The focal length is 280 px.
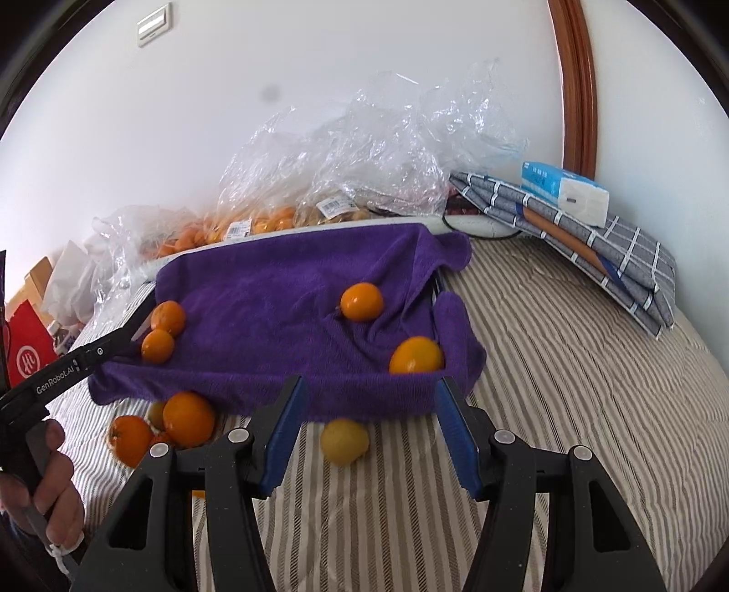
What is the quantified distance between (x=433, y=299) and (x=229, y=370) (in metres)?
0.17

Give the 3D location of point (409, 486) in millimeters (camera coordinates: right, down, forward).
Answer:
(22, 96, 131)

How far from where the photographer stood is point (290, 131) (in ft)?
1.25

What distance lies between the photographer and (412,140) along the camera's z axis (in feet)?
0.99

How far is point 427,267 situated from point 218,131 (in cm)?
44.9

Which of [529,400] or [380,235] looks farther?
[380,235]

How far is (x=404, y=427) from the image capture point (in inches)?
6.32

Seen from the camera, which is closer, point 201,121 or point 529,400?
point 529,400

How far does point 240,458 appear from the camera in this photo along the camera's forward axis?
2.61 inches

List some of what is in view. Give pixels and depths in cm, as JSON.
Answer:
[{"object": "purple towel", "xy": [273, 291], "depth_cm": 27.6}, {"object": "tissue pack", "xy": [565, 186], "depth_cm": 26.6}, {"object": "yellow fruit", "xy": [344, 441], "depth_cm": 13.8}]

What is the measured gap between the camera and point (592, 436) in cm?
12.6

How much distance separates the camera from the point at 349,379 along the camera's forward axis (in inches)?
5.84

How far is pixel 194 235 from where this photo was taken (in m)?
0.42

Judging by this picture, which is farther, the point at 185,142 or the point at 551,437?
the point at 185,142

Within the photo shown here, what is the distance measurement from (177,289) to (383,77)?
1.220ft

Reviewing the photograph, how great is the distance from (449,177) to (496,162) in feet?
0.29

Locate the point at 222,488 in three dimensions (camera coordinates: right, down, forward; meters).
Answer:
(-0.036, 0.044, 0.052)

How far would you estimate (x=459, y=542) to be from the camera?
3.96 inches
